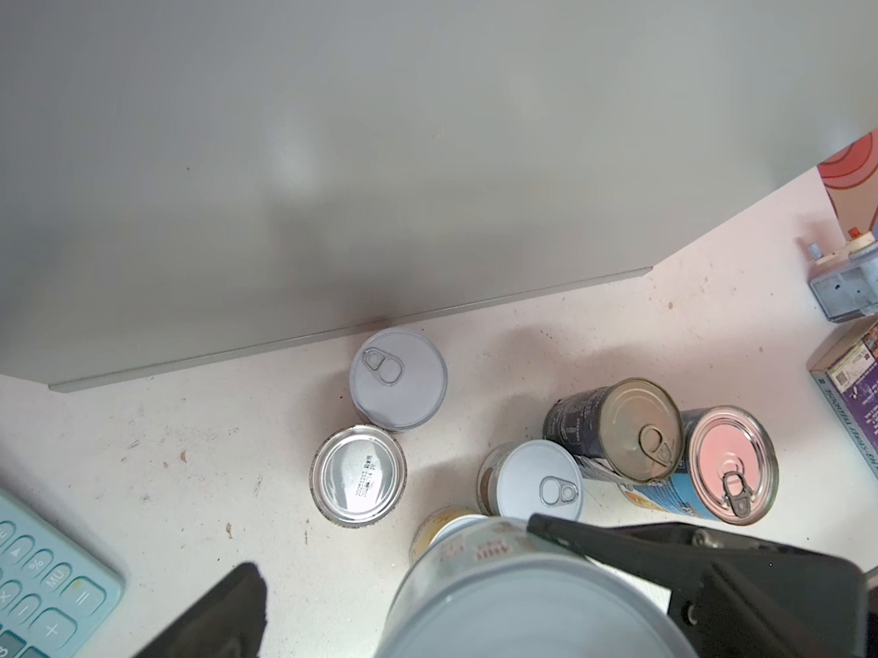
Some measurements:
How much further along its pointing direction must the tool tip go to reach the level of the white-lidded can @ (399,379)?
23.2 cm forward.
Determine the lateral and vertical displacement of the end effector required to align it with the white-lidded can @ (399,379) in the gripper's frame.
The in-plane displacement from the gripper axis to the white-lidded can @ (399,379) amounts to 5.9 cm left and 9.3 cm down.
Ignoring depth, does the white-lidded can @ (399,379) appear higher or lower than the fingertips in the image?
The white-lidded can @ (399,379) is higher in the image.
